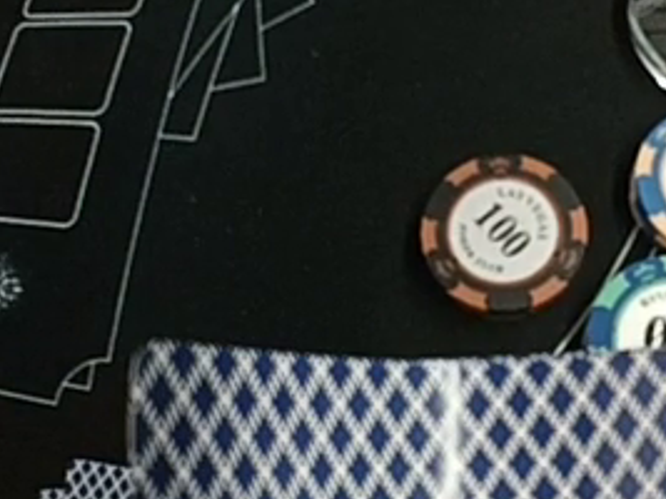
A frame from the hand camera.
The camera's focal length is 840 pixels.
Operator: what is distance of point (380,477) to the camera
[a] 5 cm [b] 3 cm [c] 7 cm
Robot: [c] 7 cm
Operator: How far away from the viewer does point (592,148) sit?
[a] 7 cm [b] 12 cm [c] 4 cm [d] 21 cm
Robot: [d] 21 cm
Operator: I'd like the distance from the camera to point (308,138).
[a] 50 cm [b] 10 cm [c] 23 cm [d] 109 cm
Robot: [c] 23 cm
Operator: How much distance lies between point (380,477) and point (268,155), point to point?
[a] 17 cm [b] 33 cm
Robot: [a] 17 cm
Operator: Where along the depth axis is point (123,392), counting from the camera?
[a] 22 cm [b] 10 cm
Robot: [a] 22 cm
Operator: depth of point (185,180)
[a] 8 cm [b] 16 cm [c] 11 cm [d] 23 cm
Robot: [d] 23 cm
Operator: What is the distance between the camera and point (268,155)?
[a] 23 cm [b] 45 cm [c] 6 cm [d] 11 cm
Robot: [a] 23 cm
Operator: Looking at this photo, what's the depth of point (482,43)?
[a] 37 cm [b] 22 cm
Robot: [b] 22 cm
